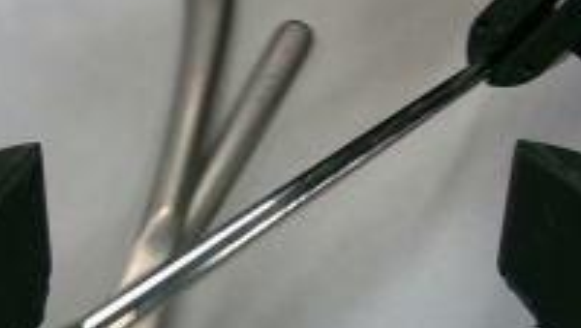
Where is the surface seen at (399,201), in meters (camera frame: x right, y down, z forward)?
(0.033, 0.012, 0.202)

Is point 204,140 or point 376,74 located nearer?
point 204,140

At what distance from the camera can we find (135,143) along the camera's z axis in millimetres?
196

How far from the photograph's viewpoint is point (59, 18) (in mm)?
210

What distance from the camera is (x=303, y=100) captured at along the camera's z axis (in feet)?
0.69

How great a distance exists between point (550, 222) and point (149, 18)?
0.16 meters

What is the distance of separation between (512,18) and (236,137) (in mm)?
87

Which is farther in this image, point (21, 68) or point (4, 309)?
point (21, 68)

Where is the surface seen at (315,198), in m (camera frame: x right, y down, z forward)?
(0.007, 0.010, 0.195)

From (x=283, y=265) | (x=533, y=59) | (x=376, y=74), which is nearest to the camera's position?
(x=533, y=59)

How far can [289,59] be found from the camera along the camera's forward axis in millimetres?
215

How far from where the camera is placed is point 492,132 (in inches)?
8.55

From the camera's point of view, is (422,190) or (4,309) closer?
(4,309)

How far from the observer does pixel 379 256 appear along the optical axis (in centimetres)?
19.4

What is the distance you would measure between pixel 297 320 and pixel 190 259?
0.04 m

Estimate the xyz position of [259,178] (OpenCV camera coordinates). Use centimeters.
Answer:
(-1.0, 0.4, 19.8)

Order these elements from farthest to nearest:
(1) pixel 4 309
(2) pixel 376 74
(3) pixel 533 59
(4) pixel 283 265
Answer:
1. (2) pixel 376 74
2. (4) pixel 283 265
3. (3) pixel 533 59
4. (1) pixel 4 309

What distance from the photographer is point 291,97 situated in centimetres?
21.1

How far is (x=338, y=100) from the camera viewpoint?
0.700 feet

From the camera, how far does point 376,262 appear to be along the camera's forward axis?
0.19m

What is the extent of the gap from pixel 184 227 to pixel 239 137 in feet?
0.12

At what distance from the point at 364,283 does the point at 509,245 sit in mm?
92

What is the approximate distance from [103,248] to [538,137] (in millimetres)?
146
